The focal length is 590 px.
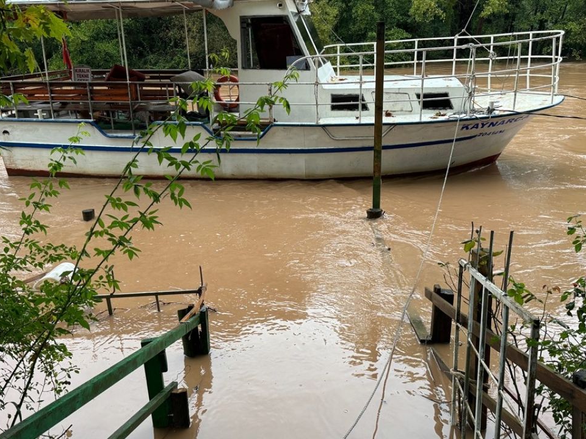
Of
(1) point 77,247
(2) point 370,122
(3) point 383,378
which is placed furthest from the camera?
(2) point 370,122

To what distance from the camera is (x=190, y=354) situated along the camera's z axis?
5.30 m

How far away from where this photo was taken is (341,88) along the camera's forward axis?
10.5 metres

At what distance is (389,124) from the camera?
386 inches

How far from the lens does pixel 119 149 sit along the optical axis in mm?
10993

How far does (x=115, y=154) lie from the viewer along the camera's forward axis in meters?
11.1

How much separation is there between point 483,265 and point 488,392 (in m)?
1.07

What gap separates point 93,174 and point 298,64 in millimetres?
4496

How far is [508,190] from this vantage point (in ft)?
33.3

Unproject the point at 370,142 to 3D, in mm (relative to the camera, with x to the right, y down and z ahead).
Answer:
(1332, -1322, 10243)

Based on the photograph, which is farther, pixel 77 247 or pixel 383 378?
pixel 77 247

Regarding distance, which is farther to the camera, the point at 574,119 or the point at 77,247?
the point at 574,119

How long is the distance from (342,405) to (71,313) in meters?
2.40

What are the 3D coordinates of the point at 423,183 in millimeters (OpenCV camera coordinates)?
(2323, -637, 10582)

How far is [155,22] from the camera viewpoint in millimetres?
22746

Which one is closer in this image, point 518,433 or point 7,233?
point 518,433

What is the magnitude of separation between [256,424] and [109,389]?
4.31 feet

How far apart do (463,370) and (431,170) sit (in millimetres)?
6581

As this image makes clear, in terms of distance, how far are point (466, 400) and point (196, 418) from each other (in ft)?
6.64

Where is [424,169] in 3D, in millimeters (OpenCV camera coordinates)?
(2371, -897, 10699)

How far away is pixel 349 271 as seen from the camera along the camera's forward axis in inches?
282

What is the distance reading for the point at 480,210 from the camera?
9.19 meters

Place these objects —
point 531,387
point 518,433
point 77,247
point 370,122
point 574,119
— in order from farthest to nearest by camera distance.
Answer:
point 574,119
point 370,122
point 77,247
point 518,433
point 531,387
